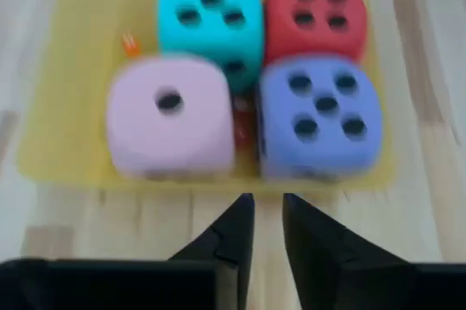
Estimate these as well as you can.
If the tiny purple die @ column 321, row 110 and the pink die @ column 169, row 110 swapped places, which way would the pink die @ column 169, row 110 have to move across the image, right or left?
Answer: right
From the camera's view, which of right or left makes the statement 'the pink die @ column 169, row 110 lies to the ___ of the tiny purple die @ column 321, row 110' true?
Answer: left
